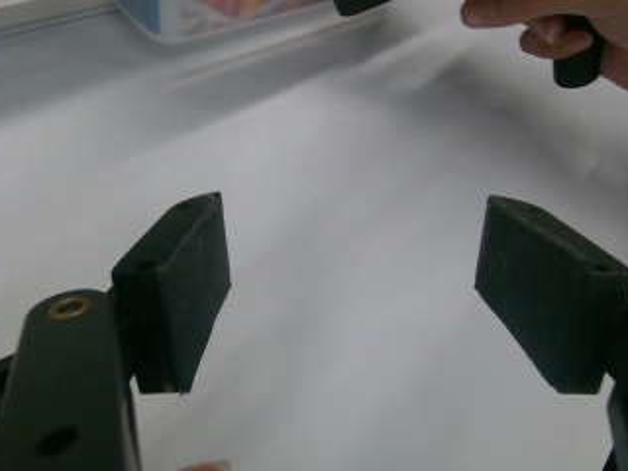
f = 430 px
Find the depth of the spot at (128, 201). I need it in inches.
6.7 inches
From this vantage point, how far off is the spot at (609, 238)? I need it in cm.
23.8 centimeters
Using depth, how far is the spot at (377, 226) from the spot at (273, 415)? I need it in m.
0.094 meters
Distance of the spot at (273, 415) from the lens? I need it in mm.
145 millimeters
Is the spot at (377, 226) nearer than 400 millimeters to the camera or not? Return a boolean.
True
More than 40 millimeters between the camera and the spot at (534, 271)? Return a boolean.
True
